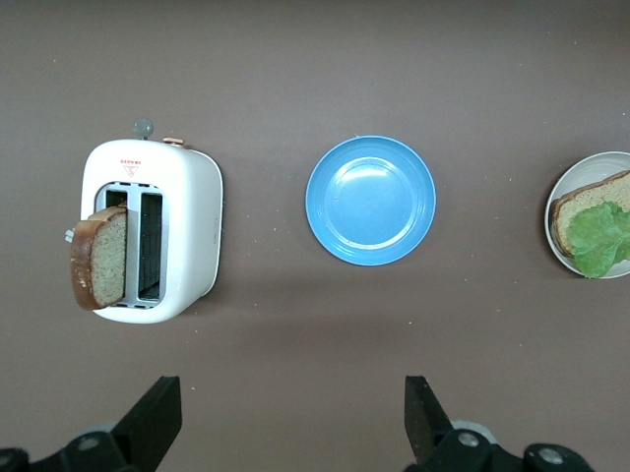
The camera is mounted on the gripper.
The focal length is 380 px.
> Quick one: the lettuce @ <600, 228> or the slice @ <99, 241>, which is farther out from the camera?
lettuce
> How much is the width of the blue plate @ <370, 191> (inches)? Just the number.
7.7
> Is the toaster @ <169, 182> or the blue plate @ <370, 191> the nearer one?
toaster
